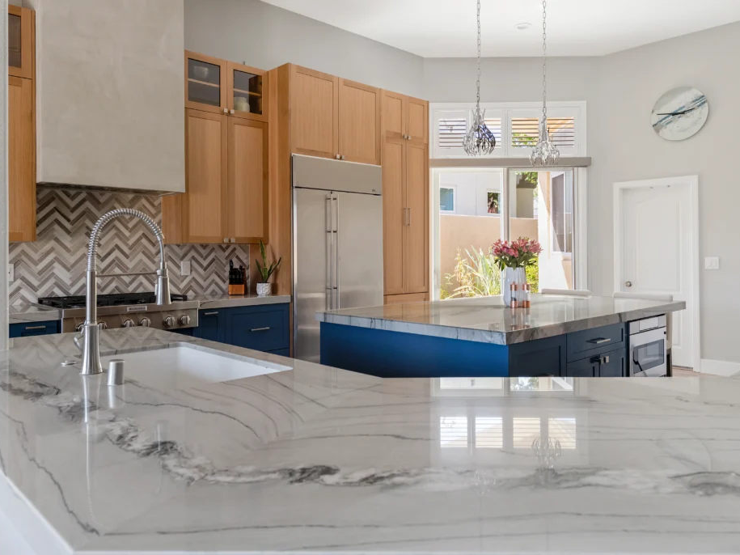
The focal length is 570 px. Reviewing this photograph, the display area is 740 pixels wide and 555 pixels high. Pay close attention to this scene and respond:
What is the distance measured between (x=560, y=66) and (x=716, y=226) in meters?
2.35

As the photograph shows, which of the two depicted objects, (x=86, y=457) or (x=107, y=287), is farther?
(x=107, y=287)

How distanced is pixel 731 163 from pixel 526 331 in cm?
442

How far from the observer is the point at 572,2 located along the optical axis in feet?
16.0

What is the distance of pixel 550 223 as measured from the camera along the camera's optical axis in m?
6.41

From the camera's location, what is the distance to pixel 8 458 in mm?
833

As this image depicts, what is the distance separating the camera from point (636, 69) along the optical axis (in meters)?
5.99

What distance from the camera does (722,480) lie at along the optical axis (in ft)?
2.40

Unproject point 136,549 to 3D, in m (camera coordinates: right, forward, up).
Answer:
(-0.23, 0.57, -0.27)

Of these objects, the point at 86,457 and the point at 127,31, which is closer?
the point at 86,457

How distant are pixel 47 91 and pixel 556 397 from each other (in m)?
3.26

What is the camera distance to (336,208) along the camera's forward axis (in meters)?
4.53

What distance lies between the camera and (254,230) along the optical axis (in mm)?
4382

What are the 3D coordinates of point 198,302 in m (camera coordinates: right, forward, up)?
(-1.09, 3.65, -0.16)

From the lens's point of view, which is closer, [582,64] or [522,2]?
[522,2]

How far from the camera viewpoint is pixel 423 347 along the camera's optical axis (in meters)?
2.52

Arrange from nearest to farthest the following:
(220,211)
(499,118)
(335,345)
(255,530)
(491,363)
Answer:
(255,530)
(491,363)
(335,345)
(220,211)
(499,118)

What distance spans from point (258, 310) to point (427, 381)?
113 inches

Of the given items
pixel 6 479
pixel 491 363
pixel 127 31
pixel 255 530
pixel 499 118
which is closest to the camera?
pixel 255 530

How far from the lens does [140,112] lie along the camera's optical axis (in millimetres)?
3594

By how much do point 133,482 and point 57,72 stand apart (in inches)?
128

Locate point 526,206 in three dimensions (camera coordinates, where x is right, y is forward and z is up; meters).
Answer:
(1.75, 6.34, 0.79)

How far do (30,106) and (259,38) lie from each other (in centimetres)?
216
